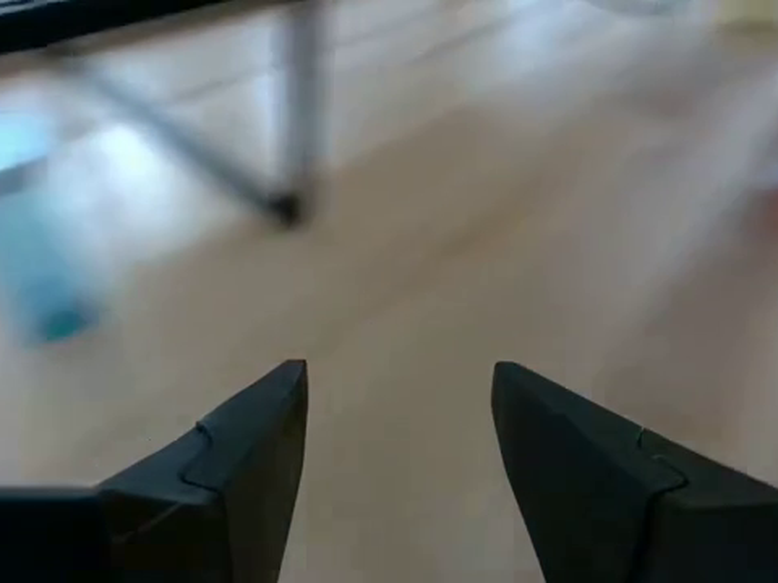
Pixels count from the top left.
Which way would a fan aimed from the black shelf leg at <299, 99> at the green bottle at <10, 219> push the air, left or right as seen by the camera?
left
Excluding the object nearer the left edge of the view, which one remains, the black shelf leg at <299, 99> or the green bottle at <10, 219>?
the black shelf leg
If a ripple spread out evenly in all directions from the camera, which object would it pass first, the green bottle at <10, 219> or the black shelf leg at <299, 99>?
the green bottle
